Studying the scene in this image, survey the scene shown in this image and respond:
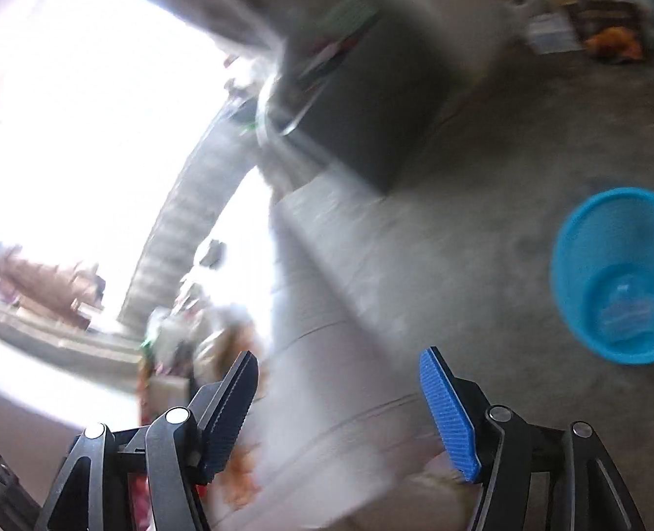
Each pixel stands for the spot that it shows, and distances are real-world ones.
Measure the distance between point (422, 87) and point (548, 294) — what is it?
32.06 inches

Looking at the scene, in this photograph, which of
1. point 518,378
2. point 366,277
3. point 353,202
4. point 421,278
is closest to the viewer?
point 518,378

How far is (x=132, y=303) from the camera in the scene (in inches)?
93.00

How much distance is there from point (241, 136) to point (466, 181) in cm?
182.1

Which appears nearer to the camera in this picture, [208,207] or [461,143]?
[461,143]

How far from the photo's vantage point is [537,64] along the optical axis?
0.656m

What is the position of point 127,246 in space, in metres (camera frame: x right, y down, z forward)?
(-1.669, -0.188, 2.114)

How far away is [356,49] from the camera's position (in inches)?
30.00

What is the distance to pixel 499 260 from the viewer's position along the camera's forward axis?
604mm

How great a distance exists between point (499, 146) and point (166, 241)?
7.840ft

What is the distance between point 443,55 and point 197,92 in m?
1.696

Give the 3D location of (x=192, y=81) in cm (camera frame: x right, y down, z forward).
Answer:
(-96.6, -132.7, 169.9)

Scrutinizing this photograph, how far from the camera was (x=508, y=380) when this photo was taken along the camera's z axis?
483 mm

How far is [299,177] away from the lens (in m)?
1.034

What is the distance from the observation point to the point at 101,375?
4.307ft

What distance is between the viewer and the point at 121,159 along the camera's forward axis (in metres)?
1.767

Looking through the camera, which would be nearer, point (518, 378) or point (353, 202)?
point (518, 378)

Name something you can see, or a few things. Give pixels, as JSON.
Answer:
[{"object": "blue basket", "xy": [628, 276]}, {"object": "clear plastic wrapper", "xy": [626, 310]}]
